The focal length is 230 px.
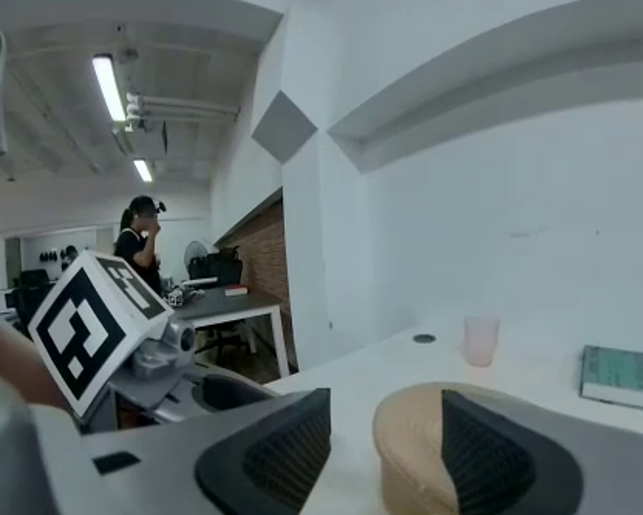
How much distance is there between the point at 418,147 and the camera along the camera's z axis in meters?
0.67

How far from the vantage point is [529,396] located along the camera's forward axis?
0.25 m

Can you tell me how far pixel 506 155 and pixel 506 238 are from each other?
8.29 inches

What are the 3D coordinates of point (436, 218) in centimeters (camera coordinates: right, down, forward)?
(33.3, -12.1, 62.8)

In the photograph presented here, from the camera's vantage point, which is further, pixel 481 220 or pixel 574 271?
pixel 481 220

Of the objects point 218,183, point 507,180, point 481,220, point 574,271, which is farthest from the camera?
point 218,183

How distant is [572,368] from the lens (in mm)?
260

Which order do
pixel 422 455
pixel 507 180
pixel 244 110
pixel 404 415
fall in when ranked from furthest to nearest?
pixel 244 110, pixel 507 180, pixel 404 415, pixel 422 455

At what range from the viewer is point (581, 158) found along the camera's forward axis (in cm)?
27.7

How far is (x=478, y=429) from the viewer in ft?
0.18

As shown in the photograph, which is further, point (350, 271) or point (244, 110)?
point (244, 110)

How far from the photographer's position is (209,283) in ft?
10.80

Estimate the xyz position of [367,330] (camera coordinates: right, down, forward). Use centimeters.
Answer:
(17.8, 29.6, 90.6)

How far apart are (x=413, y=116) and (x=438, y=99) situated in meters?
0.10

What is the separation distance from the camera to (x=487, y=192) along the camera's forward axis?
19.04 inches

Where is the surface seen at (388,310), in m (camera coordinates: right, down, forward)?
(0.247, 0.197, 0.830)

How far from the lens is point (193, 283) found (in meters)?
3.63

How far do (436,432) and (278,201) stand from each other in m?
1.82

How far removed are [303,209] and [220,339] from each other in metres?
2.19

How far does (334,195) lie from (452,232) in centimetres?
45.1

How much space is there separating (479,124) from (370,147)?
1.487 feet

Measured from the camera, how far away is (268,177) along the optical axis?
164.1cm

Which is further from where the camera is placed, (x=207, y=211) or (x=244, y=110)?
(x=207, y=211)
